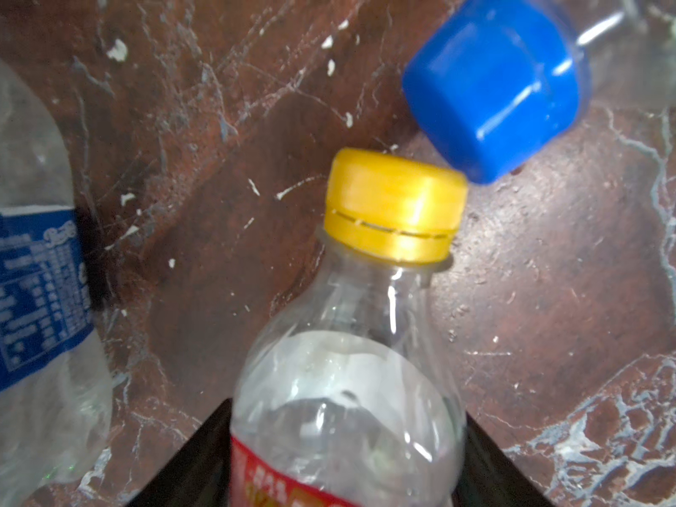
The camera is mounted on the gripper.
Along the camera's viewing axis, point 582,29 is three inches out.
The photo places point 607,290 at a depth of four inches.
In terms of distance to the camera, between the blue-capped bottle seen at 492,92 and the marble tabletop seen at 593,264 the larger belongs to the marble tabletop.
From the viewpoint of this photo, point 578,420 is five inches away.
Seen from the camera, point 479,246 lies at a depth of four inches.
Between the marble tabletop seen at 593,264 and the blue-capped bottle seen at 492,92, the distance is three inches.
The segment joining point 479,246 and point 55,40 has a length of six inches.
